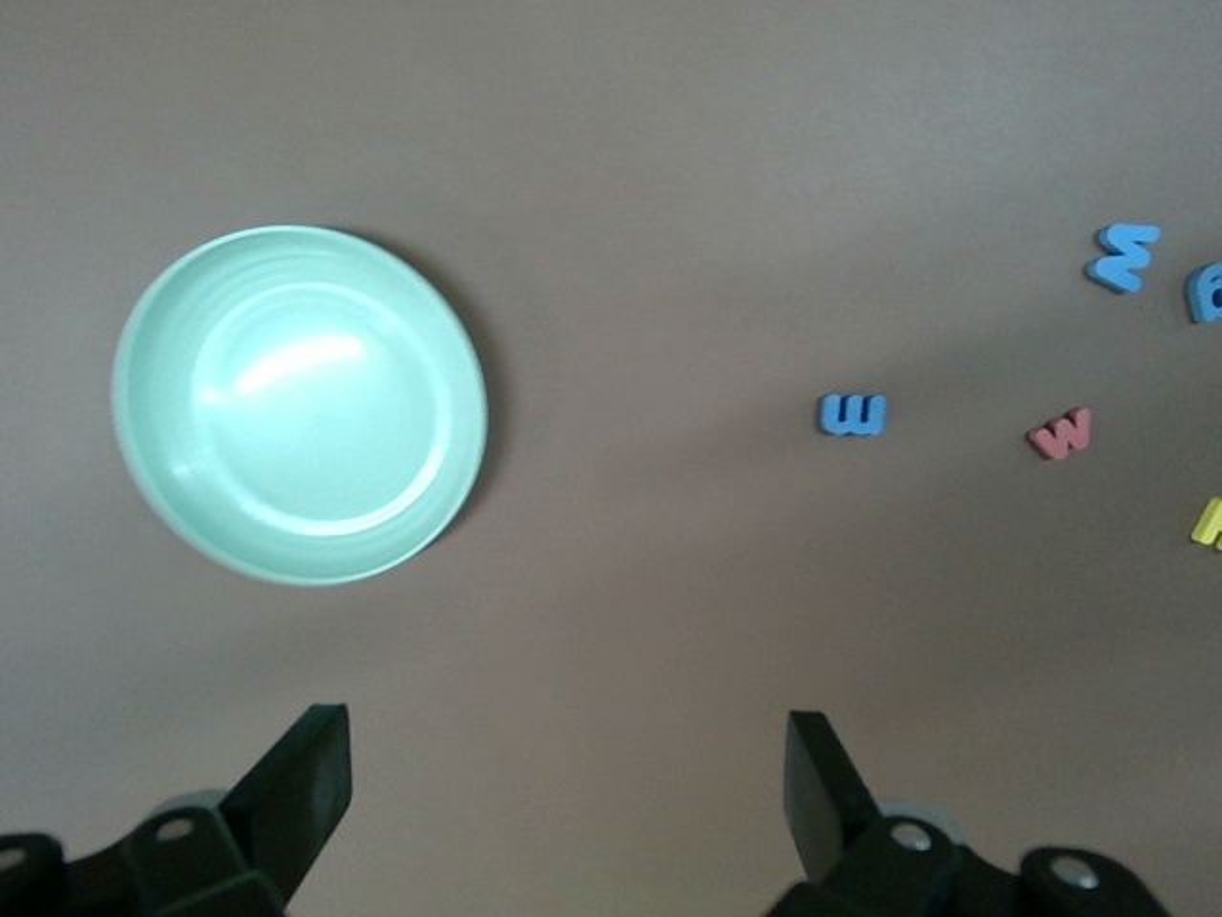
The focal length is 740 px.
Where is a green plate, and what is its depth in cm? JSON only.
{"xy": [302, 402], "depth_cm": 42.5}
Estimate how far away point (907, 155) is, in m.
0.422
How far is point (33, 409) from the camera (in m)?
0.422
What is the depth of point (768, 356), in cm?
44.2
